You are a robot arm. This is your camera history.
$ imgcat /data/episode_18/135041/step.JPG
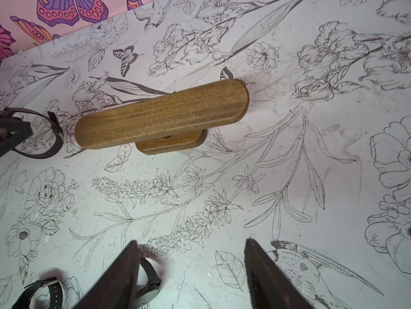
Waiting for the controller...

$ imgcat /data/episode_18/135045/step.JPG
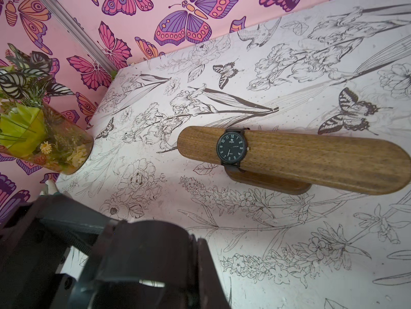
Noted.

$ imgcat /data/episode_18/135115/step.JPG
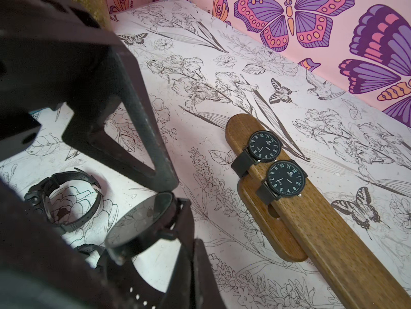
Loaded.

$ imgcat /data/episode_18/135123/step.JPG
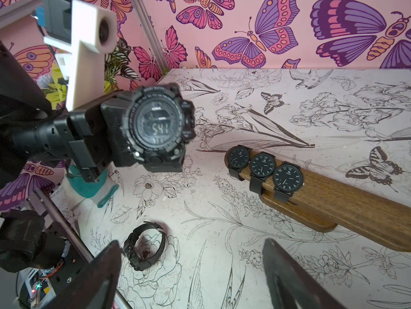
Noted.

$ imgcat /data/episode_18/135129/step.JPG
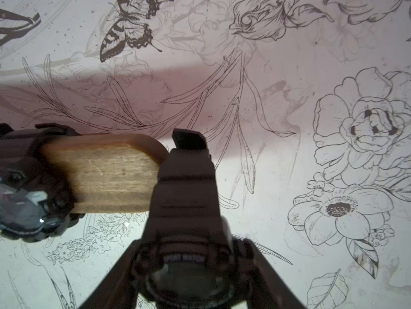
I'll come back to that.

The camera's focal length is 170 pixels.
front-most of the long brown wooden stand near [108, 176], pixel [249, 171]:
long brown wooden stand near [108, 176]
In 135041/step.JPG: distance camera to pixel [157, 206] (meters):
0.277
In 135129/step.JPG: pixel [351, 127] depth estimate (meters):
0.183
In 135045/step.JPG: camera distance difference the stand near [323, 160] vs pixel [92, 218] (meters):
0.073
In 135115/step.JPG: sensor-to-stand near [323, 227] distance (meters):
0.197
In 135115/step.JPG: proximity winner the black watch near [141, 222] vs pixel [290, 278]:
black watch near [141, 222]
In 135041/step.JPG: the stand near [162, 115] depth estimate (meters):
0.223
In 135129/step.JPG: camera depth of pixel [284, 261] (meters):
0.202
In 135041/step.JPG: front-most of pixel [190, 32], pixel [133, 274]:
pixel [133, 274]
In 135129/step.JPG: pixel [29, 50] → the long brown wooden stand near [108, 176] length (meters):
0.193
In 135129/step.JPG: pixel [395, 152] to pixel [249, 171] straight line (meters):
0.140
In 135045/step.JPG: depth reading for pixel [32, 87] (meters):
0.369
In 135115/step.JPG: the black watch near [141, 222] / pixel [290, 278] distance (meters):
0.247
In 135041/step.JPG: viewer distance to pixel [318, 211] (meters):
0.231
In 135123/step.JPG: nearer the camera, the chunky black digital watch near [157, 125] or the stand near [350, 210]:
chunky black digital watch
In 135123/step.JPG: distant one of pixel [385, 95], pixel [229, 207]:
pixel [385, 95]
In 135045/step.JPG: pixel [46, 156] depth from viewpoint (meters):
0.447
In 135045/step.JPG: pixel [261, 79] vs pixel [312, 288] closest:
pixel [312, 288]
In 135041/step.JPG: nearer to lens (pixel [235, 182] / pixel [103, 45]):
pixel [235, 182]
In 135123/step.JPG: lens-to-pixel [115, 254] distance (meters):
0.086
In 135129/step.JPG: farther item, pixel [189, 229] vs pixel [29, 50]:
pixel [29, 50]
